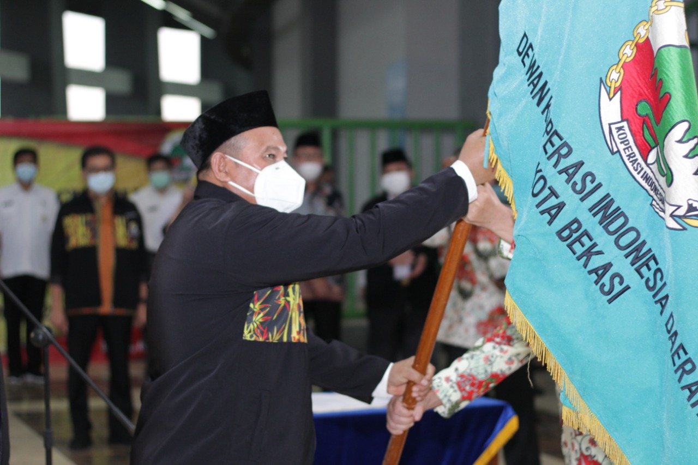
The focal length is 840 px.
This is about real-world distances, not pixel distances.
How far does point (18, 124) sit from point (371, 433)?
5.57 m

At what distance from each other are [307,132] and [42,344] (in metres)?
4.09

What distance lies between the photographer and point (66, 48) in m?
16.7

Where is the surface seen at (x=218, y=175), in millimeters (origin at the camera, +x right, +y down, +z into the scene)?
(-323, -141, 2094)

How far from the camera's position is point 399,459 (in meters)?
2.68

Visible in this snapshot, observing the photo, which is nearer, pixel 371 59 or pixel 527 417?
pixel 527 417

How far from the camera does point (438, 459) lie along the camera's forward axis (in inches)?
106

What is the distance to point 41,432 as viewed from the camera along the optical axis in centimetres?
514

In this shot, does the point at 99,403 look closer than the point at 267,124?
No

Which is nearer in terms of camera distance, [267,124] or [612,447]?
[612,447]

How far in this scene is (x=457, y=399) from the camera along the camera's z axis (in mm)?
2461

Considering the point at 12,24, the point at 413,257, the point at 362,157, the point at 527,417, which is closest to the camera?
the point at 527,417

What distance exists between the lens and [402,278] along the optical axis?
568 cm

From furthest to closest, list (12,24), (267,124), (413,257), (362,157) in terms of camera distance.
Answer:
(12,24) → (362,157) → (413,257) → (267,124)

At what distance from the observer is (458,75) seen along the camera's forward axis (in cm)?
877

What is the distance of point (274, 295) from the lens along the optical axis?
200 centimetres

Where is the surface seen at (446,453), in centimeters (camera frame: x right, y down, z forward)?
(31, 71, 270)

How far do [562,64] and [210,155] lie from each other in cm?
88

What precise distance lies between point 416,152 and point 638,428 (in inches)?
259

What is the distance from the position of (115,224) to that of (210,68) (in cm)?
1640

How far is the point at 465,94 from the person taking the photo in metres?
8.55

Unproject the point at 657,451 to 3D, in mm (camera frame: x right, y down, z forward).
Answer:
(636, 451, 1738)

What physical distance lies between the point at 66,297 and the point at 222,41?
11.3 metres
